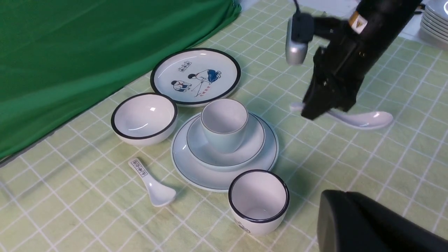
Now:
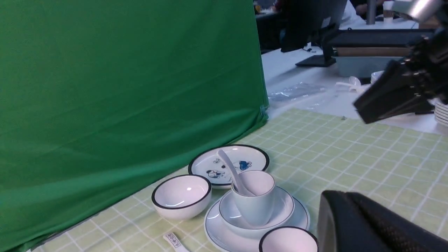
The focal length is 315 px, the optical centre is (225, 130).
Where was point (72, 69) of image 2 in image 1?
out of view
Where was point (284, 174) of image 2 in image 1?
[256, 89]
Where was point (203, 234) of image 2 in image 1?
[170, 161]
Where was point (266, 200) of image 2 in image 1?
[237, 134]
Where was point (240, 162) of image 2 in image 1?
[209, 71]
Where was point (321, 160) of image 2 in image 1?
[295, 71]
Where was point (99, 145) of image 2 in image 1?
[39, 58]
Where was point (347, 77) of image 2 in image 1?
out of view
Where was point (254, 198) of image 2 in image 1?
[225, 135]
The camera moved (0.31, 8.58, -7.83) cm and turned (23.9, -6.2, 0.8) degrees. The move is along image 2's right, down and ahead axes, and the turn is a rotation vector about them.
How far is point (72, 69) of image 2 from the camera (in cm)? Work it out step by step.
Match in image 1: out of view, so can't triangulate
Estimated depth ≈ 58.5 cm
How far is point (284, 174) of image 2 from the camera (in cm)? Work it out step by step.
Match in image 1: (256, 89)
Lens distortion: small
With the camera's turn undone = (256, 89) rotated by (-23.9, 6.2, -0.8) degrees = (293, 223)
Shift in y = 223 - 174 = 49 px
Pixels from centre = 223 - 130 = 93 px
Depth = (focal length · move down - pixels from centre · move ahead) / shift = (315 · 8.58 - 93 · (-7.83)) / 49 = (2702.7 - (-728.19)) / 49 = 3430.89 / 49 = 70.0 cm
